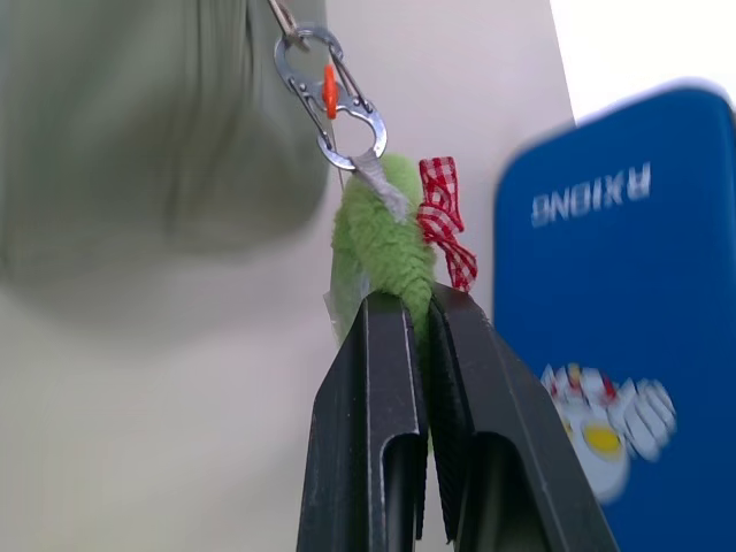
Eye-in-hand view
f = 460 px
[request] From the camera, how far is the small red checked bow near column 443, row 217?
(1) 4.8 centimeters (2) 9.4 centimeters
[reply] 2
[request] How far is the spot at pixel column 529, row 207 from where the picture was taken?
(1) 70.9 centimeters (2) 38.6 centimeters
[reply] 2
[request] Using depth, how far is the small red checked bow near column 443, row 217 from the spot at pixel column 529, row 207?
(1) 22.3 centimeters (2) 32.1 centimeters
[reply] 2
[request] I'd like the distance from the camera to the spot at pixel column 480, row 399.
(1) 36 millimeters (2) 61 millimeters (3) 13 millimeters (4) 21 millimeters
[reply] 2
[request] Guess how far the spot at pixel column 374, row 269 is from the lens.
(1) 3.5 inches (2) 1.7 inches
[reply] 1
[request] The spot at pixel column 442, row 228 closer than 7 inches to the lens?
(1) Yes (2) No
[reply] 1
